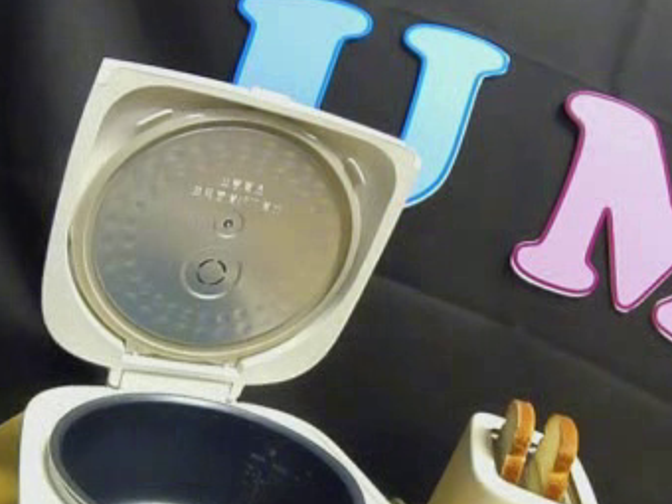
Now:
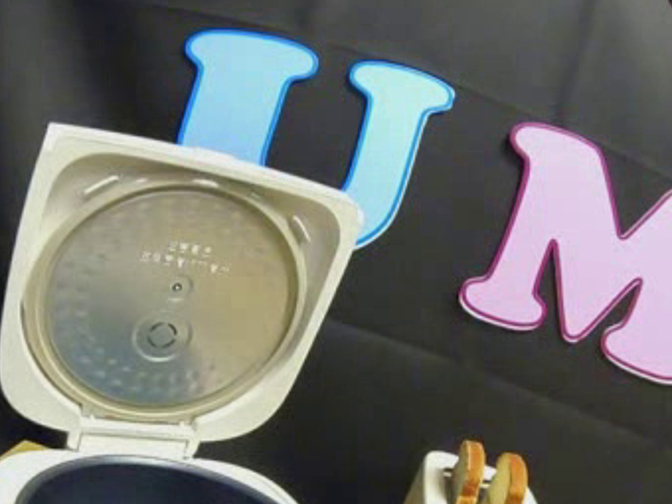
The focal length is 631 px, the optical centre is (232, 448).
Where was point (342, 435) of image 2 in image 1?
[388, 399]
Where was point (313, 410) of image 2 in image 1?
[359, 370]
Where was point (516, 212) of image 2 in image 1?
[571, 178]
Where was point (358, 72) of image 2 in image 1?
[413, 33]
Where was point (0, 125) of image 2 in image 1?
[50, 79]
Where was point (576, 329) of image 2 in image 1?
[627, 298]
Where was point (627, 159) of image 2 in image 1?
out of view
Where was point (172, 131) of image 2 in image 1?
[226, 80]
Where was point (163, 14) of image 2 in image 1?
out of view
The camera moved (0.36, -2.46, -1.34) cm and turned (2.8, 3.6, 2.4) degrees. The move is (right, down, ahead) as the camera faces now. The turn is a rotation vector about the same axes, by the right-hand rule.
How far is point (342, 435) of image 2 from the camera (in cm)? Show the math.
Match in image 1: (388, 399)
Lens distortion: too large to triangulate
Depth ≈ 79.2 cm
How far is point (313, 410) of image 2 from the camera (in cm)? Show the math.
Match in image 1: (359, 370)
Lens distortion: too large to triangulate
Depth ≈ 78.6 cm
